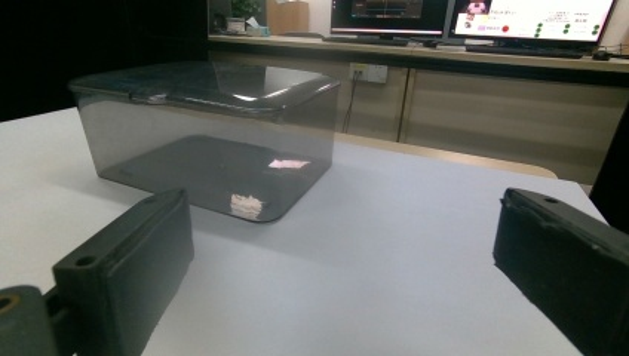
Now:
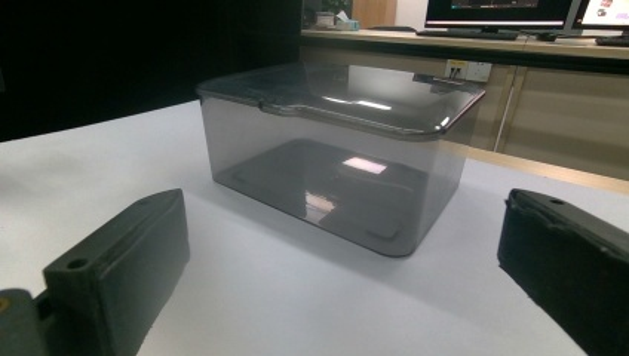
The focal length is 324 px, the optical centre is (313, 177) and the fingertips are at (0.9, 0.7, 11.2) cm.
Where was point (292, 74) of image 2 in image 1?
[171, 71]
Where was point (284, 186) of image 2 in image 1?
[168, 175]
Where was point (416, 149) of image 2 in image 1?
[266, 127]
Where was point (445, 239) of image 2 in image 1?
[312, 206]
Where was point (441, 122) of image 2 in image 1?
[289, 102]
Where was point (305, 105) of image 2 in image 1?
[170, 94]
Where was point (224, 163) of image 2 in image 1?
[109, 159]
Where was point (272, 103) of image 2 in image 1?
[140, 94]
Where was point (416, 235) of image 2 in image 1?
[282, 203]
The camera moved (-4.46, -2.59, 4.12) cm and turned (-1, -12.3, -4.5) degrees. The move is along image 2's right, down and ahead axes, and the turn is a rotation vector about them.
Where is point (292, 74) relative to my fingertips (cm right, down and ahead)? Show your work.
In image 1: (171, 71)
Lens distortion: small
With the camera's turn undone = (171, 71) rotated by (1, 12.3, 4.5) degrees = (255, 64)
Parallax in x = 255 − 292 = -37 px
Pixels from centre = 255 − 313 = -58 px
Depth = (focal length × move right − pixels from centre × move ahead) ÷ parallax = (324 × (-4.46) − (-58) × 4.12) ÷ (-37) = (-1445.04 − (-238.96)) ÷ (-37) = -1206.08 ÷ (-37) = 32.6 cm
Right of the camera = (x − centre x) × depth ÷ focal length = (292 − 313) × 32.6 ÷ 324 = -2.1 cm
Down from the camera = (y − centre y) × depth ÷ focal length = (74 − 177) × 32.6 ÷ 324 = -10.4 cm
From the fingertips = (right, down, depth) − fingertips = (-2.1, -10.4, 32.6) − (0.9, 0.7, 11.2) = (-3.0, -11.1, 21.4) cm
If I closed now, would that point be between the fingertips? no
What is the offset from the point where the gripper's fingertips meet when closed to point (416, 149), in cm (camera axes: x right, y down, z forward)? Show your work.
In image 1: (266, 127)
Lens distortion: small
With the camera's turn undone = (266, 127) rotated by (1, 12.3, 4.5) degrees = (340, 121)
Parallax in x = 340 − 416 = -76 px
Pixels from centre = 340 − 313 = 27 px
Depth = (focal length × move right − pixels from centre × move ahead) ÷ parallax = (324 × (-4.46) − 27 × 4.12) ÷ (-76) = (-1445.04 − 111.24) ÷ (-76) = -1556.28 ÷ (-76) = 20.5 cm
Right of the camera = (x − centre x) × depth ÷ focal length = (416 − 313) × 20.5 ÷ 324 = 6.5 cm
Down from the camera = (y − centre y) × depth ÷ focal length = (149 − 177) × 20.5 ÷ 324 = -1.8 cm
From the fingertips = (right, down, depth) − fingertips = (6.5, -1.8, 20.5) − (0.9, 0.7, 11.2) = (5.6, -2.5, 9.3) cm
If I closed now, would that point be between the fingertips? no
